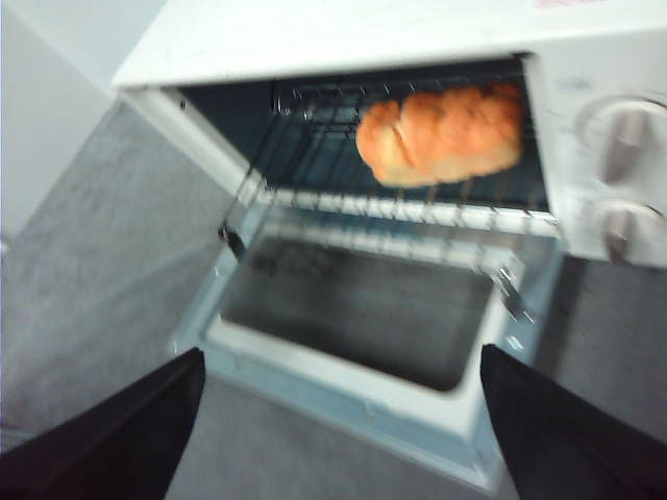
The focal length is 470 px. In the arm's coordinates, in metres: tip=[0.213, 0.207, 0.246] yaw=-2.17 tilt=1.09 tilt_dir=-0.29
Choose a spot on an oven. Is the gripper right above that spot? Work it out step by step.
Oven: at (350, 301)
Where the gripper would land: (530, 496)
Gap right in the picture ~ -0.110 m
Gap up in the picture ~ 0.155 m
Picture right, in the arm's axes = (cos(yaw), sin(yaw)) = (cos(-2.17), sin(-2.17)) = (-0.564, -0.826)
Picture up, in the arm's axes = (-sin(yaw), cos(yaw)) = (0.826, -0.564)
Move = gap right * picture right + gap up * picture up = -0.110 * (-0.564, -0.826) + 0.155 * (0.826, -0.564) = (0.190, 0.003) m
Goal = tip + move = (0.213, 0.207) + (0.190, 0.003) = (0.403, 0.210) m
Length of the move = sqrt(0.190**2 + 0.003**2) = 0.190 m
Lined up (within 0.02 m)? 0.190 >= 0.02, so no
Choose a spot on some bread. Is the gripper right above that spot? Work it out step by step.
Bread: at (454, 134)
Where the gripper would land: (530, 496)
Gap right in the picture ~ 0.023 m (as if seen from straight overhead; perspective puts the point's pixel left of the landing spot)
Gap up in the picture ~ 0.173 m
Picture right, in the arm's axes = (cos(yaw), sin(yaw)) = (cos(-2.17), sin(-2.17)) = (-0.564, -0.826)
Picture up, in the arm's axes = (-sin(yaw), cos(yaw)) = (0.826, -0.564)
Move = gap right * picture right + gap up * picture up = 0.023 * (-0.564, -0.826) + 0.173 * (0.826, -0.564) = (0.130, -0.117) m
Goal = tip + move = (0.213, 0.207) + (0.130, -0.117) = (0.343, 0.090) m
Length of the move = sqrt(0.130**2 + (-0.117)**2) = 0.175 m
Lined up (within 0.02 m)? 0.175 >= 0.02, so no
